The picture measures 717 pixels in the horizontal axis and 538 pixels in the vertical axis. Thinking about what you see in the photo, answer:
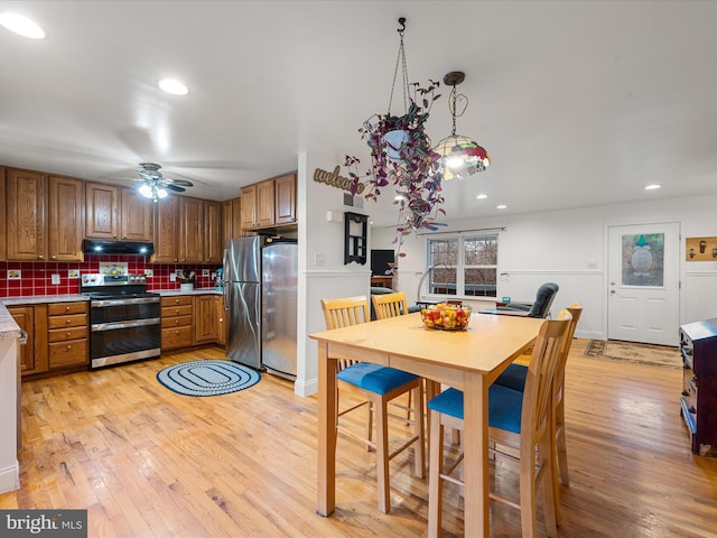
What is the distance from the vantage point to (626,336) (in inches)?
208

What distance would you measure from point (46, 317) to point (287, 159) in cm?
300

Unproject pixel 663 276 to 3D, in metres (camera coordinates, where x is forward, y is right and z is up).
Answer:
(5.00, 4.51, -0.11)

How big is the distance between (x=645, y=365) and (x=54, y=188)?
719 cm

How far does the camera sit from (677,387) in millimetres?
3363

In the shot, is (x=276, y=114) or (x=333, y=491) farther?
(x=276, y=114)

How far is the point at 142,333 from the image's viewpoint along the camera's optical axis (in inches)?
163

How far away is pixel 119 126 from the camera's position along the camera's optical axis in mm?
2592

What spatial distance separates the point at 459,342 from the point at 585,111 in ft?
6.32

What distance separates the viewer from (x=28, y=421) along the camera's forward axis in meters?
2.57

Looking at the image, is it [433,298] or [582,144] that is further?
[433,298]

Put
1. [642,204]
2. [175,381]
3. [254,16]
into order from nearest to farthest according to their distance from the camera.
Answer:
[254,16] < [175,381] < [642,204]

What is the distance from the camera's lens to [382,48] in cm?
167

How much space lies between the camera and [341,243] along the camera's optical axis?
3.48m

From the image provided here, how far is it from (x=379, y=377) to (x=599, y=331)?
5.31 meters

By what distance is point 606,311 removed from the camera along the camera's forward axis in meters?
5.42

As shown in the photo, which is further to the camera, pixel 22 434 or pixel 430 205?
pixel 22 434

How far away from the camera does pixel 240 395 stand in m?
3.13

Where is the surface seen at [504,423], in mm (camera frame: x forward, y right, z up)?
(1365, 591, -622)

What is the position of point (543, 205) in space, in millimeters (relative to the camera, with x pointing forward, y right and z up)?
(5500, 3018, 1030)

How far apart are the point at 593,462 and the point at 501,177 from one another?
2.93 metres

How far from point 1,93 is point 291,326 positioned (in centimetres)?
263

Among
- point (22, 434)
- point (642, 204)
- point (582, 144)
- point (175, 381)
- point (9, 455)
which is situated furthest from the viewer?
point (642, 204)
